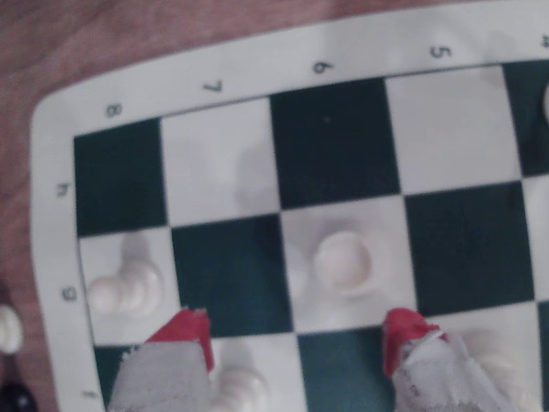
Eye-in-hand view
How far away does pixel x=439, y=235 sit from the point where this was shot?
A: 23.5cm
B: 16.6cm
B
How far back from the lens is pixel x=263, y=271?
A: 12.1cm
B: 8.3cm
C: 5.7cm
D: 17.7cm
D
Estimate the distance between the camera and pixel x=179, y=52.
A: 47.6cm
B: 18.9cm
C: 30.0cm
B
what depth is pixel x=159, y=192 at
A: 10.4cm
B: 5.8cm
C: 33.6cm
D: 18.7cm
D
depth of pixel x=450, y=118
A: 16.7cm
B: 72.8cm
C: 34.9cm
A
Estimate the real-world distance between pixel x=450, y=118 and pixel x=179, y=52.
A: 9.4cm
B: 35.0cm
C: 14.5cm
D: 22.6cm
A
Camera-to-pixel x=266, y=272 range?
A: 30.8cm
B: 10.1cm
C: 5.8cm
D: 17.7cm
D
What is the true 3D distance from pixel x=263, y=271 to pixel x=159, y=192?
A: 2.8cm
B: 7.0cm
C: 1.8cm
D: 4.4cm
D
